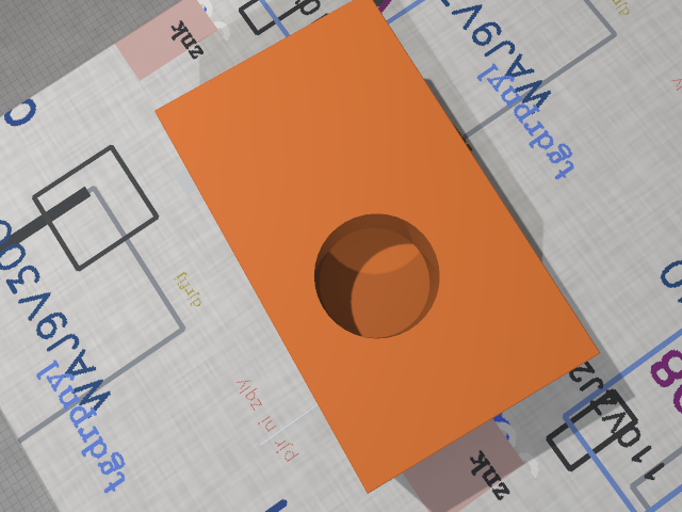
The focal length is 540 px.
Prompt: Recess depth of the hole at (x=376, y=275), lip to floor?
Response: approx. 3 centimeters

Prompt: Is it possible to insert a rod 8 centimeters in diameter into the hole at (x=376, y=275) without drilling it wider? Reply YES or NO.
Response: NO

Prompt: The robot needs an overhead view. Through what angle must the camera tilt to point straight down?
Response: approx. 8 deg

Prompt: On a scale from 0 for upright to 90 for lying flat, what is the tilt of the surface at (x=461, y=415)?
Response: approx. 90 deg

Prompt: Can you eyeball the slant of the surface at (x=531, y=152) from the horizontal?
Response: approx. 0 deg

